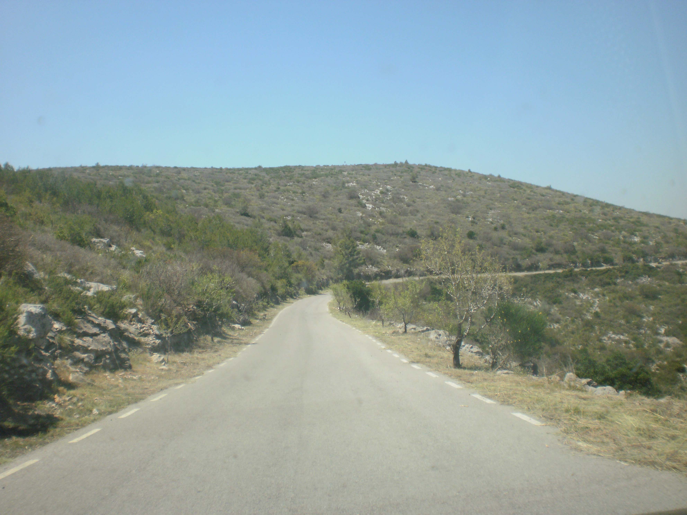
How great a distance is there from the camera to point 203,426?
608 cm

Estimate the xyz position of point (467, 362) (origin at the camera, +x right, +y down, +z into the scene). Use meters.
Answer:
(4.41, 3.72, 14.73)

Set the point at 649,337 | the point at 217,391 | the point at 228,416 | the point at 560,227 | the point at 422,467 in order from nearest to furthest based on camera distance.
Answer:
the point at 422,467 < the point at 228,416 < the point at 217,391 < the point at 649,337 < the point at 560,227

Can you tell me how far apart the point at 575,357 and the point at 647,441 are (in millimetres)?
21254

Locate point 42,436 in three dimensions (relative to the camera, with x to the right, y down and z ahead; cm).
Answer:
(-408, 243, 562)

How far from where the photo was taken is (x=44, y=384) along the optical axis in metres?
7.09

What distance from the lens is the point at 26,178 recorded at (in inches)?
963

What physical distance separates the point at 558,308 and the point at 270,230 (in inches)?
1601

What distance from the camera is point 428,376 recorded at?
9602 millimetres

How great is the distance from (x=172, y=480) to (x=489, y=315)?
42.8 ft

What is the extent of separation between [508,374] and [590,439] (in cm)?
636

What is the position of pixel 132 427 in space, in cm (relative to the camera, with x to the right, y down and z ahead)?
(-312, 251, 612)

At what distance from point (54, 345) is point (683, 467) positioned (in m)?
10.1

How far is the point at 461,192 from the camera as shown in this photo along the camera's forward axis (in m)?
78.2

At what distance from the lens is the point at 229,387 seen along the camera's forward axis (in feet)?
29.5

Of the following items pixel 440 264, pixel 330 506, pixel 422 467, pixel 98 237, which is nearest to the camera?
pixel 330 506

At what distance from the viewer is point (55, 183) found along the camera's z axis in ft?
86.1

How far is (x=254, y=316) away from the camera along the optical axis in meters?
29.5

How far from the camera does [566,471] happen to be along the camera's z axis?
4.17 m

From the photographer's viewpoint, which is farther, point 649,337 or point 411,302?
point 649,337

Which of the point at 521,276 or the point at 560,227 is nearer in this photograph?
the point at 521,276

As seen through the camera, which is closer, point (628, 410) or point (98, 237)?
point (628, 410)

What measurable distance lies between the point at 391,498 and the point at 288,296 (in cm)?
4782
